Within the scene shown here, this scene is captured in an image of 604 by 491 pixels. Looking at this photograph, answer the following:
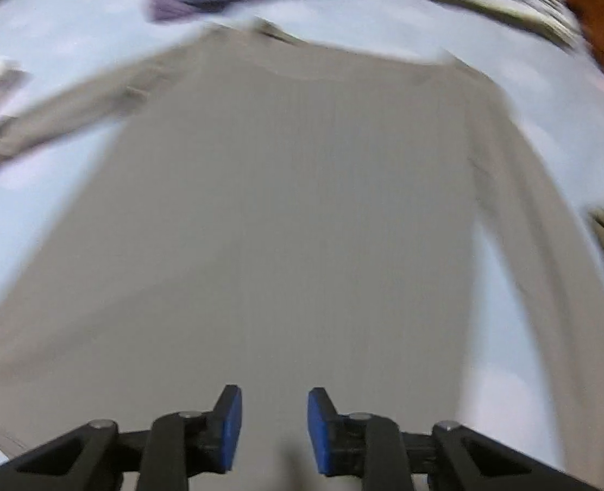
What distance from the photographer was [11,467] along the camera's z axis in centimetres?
5.5

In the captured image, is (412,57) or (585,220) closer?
(585,220)

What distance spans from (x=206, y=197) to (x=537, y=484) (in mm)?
326

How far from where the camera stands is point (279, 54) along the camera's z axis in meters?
0.484

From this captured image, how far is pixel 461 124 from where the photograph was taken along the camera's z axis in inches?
15.75

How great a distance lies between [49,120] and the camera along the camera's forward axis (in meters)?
0.437

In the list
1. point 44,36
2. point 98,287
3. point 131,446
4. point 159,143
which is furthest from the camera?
point 44,36

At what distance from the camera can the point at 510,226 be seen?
0.331 meters

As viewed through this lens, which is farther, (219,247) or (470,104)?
(470,104)

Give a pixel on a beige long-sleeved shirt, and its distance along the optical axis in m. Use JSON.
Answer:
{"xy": [283, 206], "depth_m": 0.336}

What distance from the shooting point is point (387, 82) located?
0.447 meters

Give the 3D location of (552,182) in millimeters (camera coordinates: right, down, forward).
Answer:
(265, -75, 371)

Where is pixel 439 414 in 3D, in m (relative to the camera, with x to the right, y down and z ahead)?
(0.093, 0.110, 0.243)

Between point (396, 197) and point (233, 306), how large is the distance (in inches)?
6.41

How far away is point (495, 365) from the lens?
0.878 ft

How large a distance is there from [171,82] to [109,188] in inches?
6.96

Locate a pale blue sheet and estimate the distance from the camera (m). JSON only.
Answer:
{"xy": [76, 27], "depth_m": 0.604}

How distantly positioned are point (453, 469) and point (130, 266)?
0.297 meters

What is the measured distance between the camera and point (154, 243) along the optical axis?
32.0 centimetres
